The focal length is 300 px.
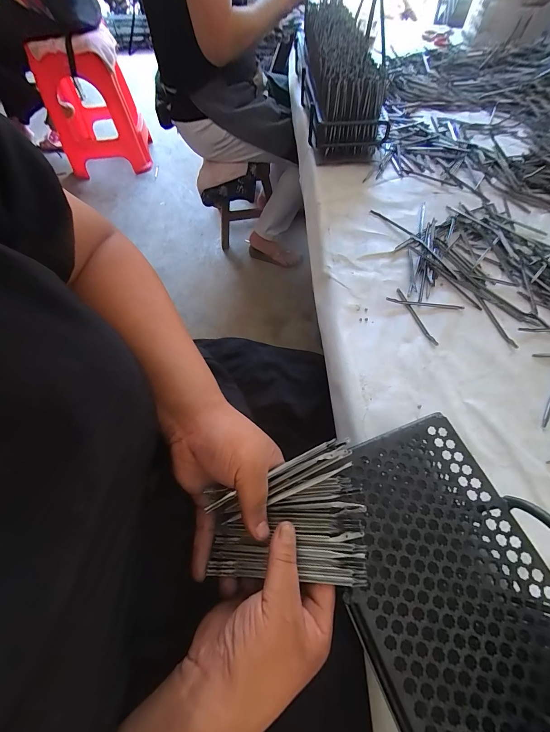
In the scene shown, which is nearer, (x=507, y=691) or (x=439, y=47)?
(x=507, y=691)

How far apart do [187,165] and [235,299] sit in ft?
2.736

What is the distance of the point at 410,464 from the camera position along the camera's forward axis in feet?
0.857

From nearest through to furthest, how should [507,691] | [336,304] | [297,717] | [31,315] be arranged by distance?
[31,315] < [507,691] < [297,717] < [336,304]

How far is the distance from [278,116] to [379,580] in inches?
43.34

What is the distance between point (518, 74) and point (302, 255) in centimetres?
74.3

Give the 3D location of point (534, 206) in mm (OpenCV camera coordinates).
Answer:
(534, -327, 612)

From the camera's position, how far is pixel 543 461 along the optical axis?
35.1 centimetres

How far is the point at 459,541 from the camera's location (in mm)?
235

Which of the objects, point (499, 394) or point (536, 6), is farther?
point (536, 6)

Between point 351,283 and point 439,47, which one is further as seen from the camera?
point 439,47

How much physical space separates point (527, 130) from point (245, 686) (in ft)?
3.735

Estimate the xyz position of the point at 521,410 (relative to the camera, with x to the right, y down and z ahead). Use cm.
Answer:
(31.7, 5.7, 38.2)

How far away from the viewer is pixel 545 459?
35.4 cm

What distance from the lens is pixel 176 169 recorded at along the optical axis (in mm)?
1478

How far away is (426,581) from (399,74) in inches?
43.47

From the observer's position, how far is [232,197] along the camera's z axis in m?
1.061

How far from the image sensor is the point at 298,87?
2.847 ft

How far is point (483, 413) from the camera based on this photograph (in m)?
0.386

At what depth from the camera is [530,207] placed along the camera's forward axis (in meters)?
0.609

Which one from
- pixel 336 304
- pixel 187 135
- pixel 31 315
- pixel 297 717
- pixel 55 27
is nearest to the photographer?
pixel 31 315

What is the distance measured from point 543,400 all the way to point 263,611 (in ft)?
1.379

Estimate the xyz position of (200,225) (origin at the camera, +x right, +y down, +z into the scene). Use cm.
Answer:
(-32.4, -61.6, 134.6)
